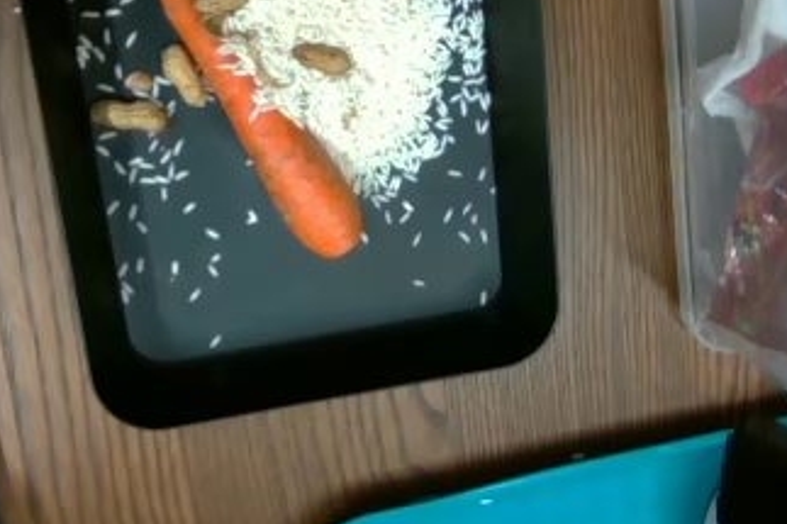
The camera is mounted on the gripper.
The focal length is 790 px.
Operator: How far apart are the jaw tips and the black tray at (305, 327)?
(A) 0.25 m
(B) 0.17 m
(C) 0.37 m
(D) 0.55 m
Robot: A
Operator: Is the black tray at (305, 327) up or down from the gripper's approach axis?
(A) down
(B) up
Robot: A
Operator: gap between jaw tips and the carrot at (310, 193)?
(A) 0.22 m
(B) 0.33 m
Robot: A
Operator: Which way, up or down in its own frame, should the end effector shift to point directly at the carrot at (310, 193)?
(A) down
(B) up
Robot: A
